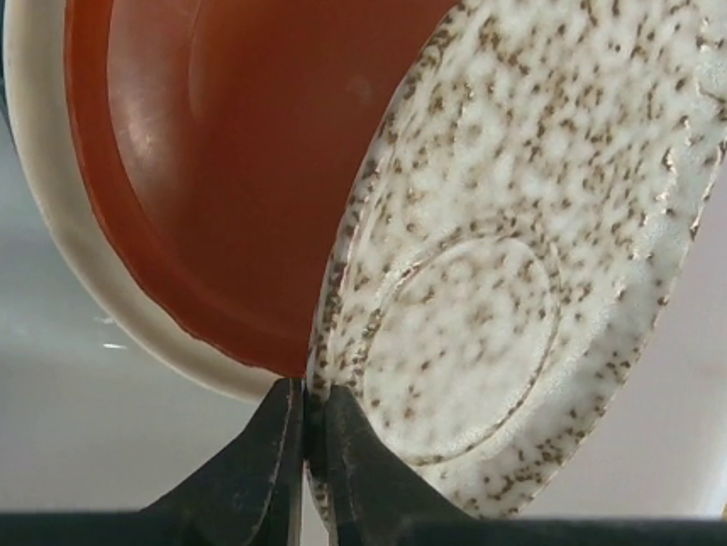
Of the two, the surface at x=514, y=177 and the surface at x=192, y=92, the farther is the surface at x=192, y=92.
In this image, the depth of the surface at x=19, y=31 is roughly 153 mm.
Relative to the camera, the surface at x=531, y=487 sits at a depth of 182 mm.
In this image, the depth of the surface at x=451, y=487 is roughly 179 mm.
